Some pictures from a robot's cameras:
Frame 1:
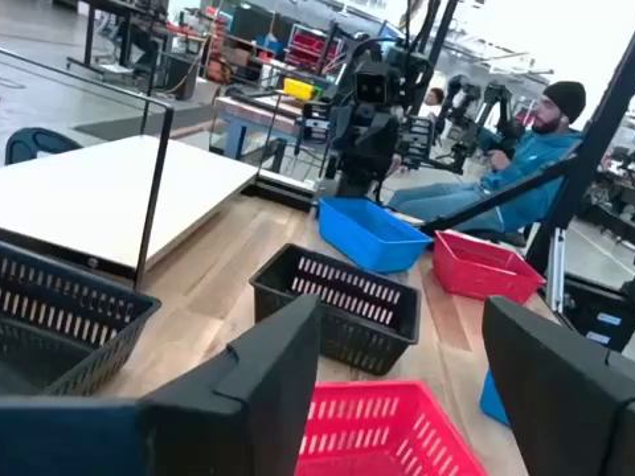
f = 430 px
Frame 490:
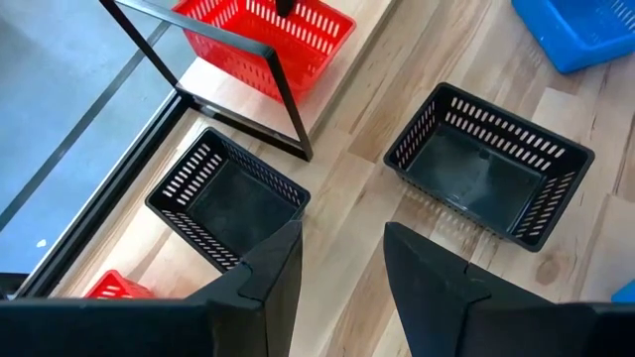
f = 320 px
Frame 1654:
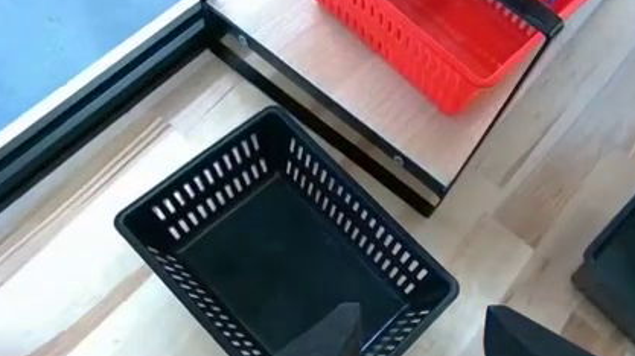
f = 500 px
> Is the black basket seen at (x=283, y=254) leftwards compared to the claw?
yep
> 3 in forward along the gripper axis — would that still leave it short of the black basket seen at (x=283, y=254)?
yep
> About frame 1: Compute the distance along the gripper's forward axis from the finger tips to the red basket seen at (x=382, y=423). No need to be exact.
roughly 6 in
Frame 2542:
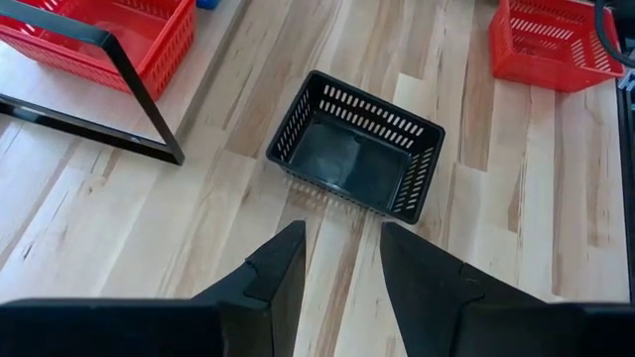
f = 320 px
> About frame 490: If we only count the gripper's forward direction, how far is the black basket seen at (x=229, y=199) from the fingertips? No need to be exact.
roughly 11 in
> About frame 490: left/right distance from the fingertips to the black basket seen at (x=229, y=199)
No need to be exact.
left 5 in
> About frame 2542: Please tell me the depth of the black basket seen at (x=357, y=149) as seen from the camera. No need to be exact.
roughly 15 in
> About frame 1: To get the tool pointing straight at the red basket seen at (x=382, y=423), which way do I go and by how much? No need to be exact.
left 0 in and down 7 in
